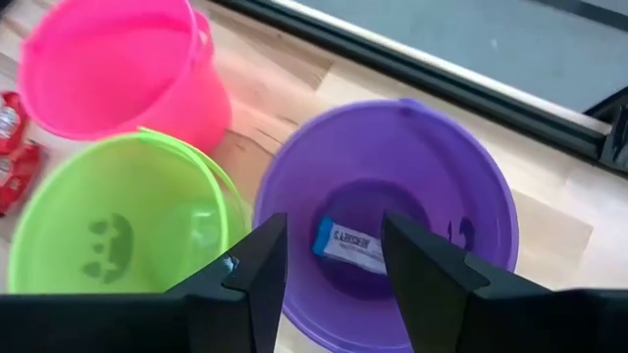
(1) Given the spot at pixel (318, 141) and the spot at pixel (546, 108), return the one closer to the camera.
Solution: the spot at pixel (318, 141)
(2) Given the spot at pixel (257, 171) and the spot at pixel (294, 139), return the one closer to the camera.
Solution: the spot at pixel (294, 139)
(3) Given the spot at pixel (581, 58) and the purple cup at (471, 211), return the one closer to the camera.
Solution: the purple cup at (471, 211)
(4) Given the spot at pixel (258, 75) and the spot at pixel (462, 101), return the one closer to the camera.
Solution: the spot at pixel (462, 101)
